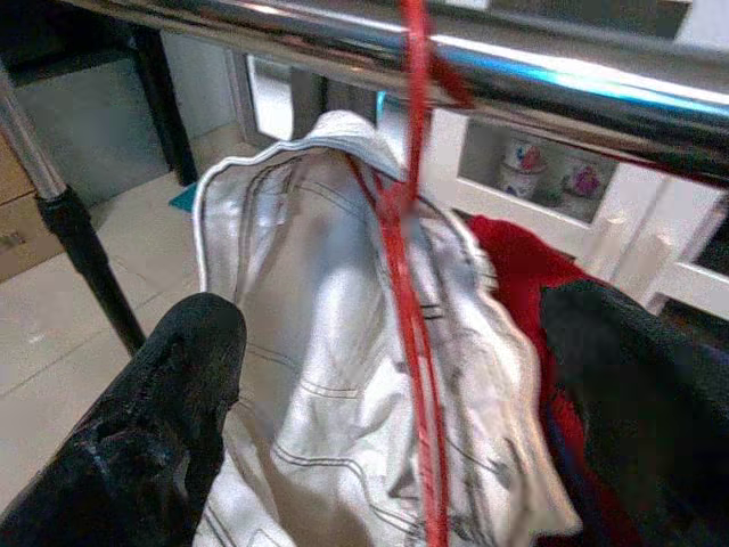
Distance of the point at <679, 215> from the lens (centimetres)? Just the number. 62.6
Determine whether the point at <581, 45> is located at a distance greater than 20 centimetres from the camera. No.
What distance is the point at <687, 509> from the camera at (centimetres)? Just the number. 6.1
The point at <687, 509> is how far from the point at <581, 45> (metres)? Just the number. 0.086
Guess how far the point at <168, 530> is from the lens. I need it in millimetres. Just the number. 62
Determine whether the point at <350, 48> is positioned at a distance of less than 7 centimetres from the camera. No.
